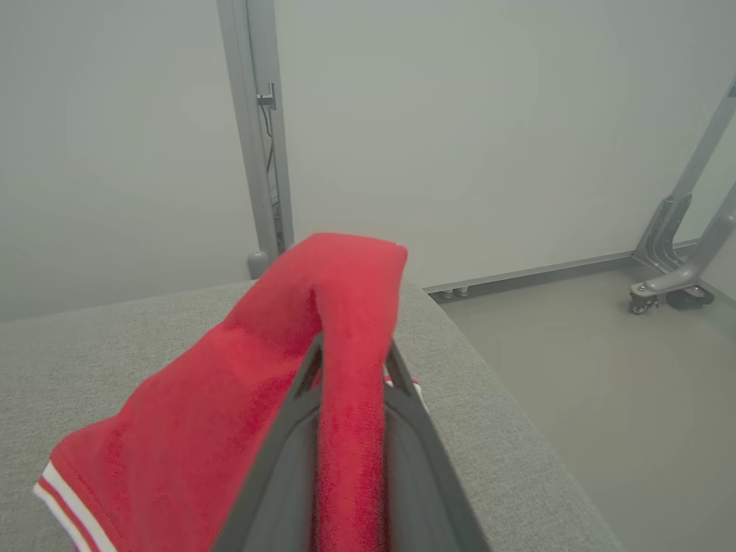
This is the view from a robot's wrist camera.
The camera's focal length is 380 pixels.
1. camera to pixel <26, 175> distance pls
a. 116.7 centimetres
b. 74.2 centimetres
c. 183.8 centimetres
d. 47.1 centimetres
d.
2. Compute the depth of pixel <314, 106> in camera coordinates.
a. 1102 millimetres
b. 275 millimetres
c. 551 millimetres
c.
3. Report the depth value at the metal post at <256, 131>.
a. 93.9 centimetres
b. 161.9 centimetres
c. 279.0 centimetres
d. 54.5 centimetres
d.
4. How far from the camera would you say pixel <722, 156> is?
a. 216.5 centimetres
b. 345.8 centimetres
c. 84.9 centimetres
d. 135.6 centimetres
c.
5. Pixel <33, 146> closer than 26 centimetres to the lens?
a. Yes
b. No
b.
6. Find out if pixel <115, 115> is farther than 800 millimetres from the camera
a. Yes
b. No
b.
